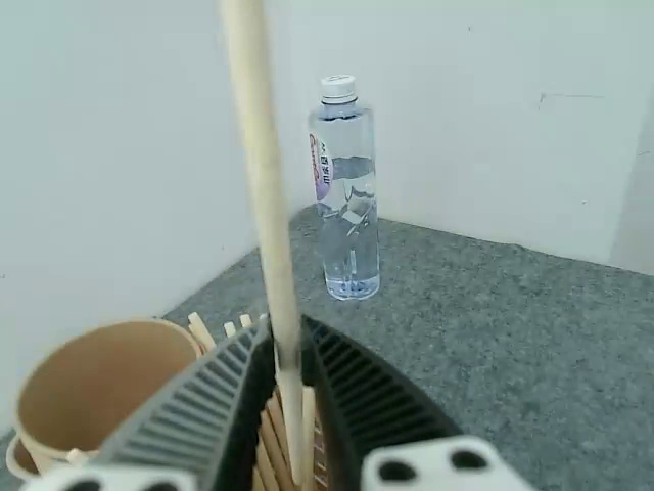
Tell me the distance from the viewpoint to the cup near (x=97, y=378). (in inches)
About 8.8 inches.
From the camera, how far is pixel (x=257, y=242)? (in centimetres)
About 64.0 centimetres.
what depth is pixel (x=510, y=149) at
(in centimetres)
About 53.0 centimetres.
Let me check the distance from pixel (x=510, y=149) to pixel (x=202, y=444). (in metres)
About 0.527 metres.
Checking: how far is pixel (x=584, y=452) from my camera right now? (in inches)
About 13.1 inches.
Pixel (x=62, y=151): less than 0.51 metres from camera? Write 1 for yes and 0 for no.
1
